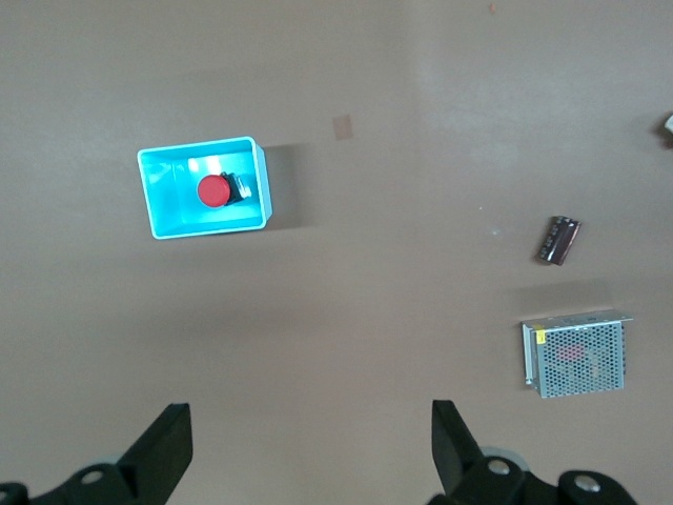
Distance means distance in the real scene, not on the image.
(1) how far between pixel [629, 132] and pixel [203, 188]
Solution: ~53.6 centimetres
(2) Of pixel [579, 78] and pixel [461, 451], is the latter farther from the camera?
Solution: no
(3) What's the depth of pixel [203, 188] in this frame?
Solution: ~47.6 centimetres
(4) Please report the distance between the lens and pixel [474, 213].
Solution: ~54.5 centimetres
(5) Depth estimate for pixel [108, 229], please.
Solution: ~57.6 centimetres
(6) How distant is pixel [542, 156] from pixel [108, 229]?
Solution: ~60.1 centimetres
(7) Could you tell me how far apart pixel [579, 78] and pixel [461, 451] really are?
Solution: ~55.0 centimetres
(8) What's the depth of pixel [629, 132] in this frame?
Solution: ~51.5 centimetres
